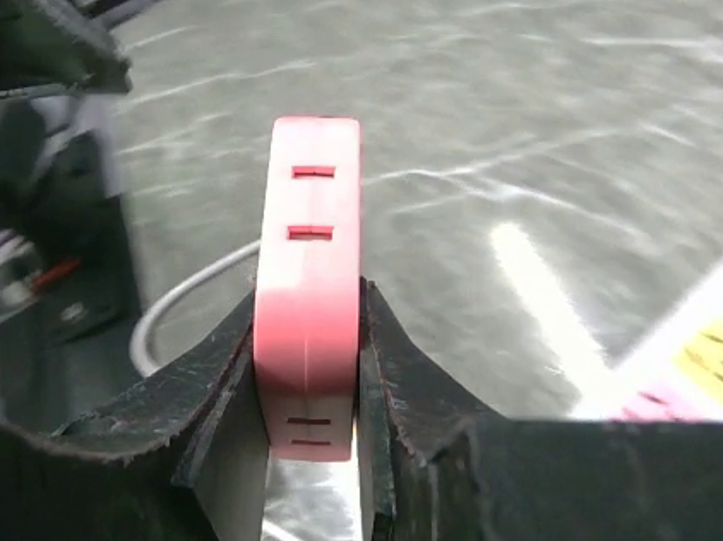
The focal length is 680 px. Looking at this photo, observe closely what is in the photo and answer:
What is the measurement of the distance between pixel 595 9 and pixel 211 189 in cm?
31.3

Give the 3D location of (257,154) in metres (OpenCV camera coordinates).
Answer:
(-0.081, -0.090, 0.517)

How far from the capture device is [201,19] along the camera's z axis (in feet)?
2.038

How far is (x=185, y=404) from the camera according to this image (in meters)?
0.083

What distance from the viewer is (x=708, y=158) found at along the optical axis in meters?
0.398

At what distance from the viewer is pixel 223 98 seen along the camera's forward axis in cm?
56.0

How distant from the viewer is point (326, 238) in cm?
11.1

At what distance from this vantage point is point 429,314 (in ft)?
1.352

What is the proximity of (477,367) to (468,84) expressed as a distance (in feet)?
0.690

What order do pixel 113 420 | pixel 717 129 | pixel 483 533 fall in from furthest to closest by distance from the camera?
pixel 717 129
pixel 113 420
pixel 483 533

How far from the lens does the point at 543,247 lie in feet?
1.336

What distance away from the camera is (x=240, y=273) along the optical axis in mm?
470

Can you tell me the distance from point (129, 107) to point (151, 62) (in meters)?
0.054

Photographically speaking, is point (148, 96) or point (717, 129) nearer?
point (717, 129)

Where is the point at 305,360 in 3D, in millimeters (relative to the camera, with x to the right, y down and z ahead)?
(-9, 14, 104)

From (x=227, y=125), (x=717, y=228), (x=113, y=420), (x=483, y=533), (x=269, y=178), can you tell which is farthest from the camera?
(x=227, y=125)

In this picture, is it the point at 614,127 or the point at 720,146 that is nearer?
the point at 720,146

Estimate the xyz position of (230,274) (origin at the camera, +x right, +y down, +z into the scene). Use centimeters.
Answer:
(-9.2, 0.3, 47.3)

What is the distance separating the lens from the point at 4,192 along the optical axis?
0.427 meters

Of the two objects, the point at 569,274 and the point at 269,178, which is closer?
the point at 269,178

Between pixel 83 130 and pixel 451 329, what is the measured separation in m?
0.392

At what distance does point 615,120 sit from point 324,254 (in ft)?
1.225

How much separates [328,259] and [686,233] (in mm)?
334
